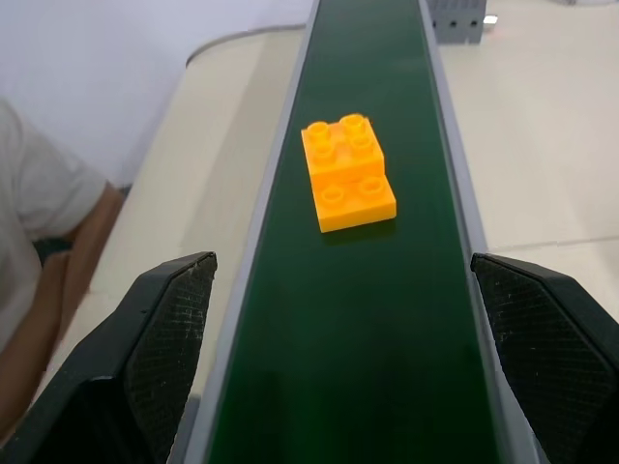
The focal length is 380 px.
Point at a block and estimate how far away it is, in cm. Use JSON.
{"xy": [366, 200], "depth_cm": 14.8}
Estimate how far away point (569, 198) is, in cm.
23.7
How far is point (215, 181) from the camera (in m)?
0.315
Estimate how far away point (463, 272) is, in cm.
12.7
